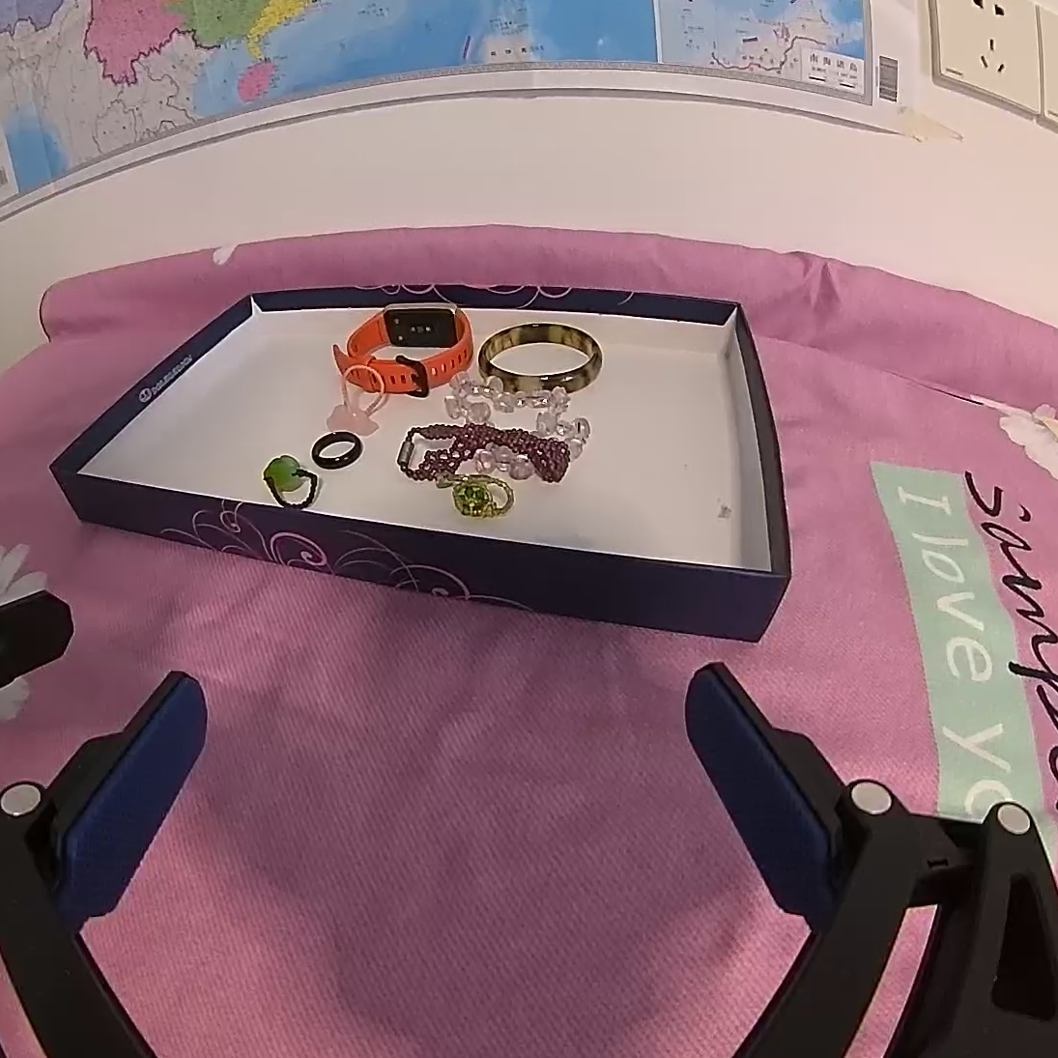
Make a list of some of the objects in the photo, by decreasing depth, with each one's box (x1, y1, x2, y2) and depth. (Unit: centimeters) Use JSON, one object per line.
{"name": "orange smartwatch", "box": [332, 304, 473, 397], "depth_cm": 30.9}
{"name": "pink hair tie", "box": [327, 362, 389, 437], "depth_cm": 26.8}
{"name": "brown patterned bangle", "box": [476, 323, 603, 393], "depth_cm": 26.6}
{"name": "green gemstone ring", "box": [263, 455, 320, 509], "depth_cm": 23.8}
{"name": "brown patterned bangle", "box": [396, 424, 570, 483], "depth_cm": 22.3}
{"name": "green gemstone ring", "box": [452, 474, 514, 519], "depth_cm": 22.2}
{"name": "dark blue box lid", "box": [51, 286, 790, 641], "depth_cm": 15.7}

